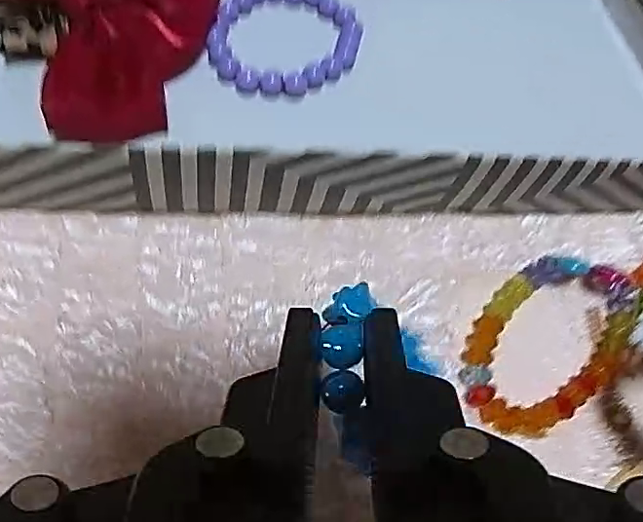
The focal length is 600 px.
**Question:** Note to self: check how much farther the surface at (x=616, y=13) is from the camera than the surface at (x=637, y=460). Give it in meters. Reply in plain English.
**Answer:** Roughly 0.110 meters.

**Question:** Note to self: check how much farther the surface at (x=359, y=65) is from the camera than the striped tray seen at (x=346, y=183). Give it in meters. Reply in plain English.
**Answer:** Roughly 0.055 meters.

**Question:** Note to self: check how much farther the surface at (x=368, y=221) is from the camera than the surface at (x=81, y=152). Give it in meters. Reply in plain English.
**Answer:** Roughly 0.050 meters.

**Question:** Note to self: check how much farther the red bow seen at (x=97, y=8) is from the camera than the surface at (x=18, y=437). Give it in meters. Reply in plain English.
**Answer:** Roughly 0.045 meters.

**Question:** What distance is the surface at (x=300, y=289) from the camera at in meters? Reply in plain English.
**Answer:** 0.192 meters, roughly.

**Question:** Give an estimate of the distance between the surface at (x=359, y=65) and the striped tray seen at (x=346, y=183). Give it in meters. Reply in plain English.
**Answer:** approx 0.080 meters

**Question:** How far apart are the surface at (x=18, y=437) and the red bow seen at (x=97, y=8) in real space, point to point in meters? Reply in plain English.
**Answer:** Just about 0.153 meters.

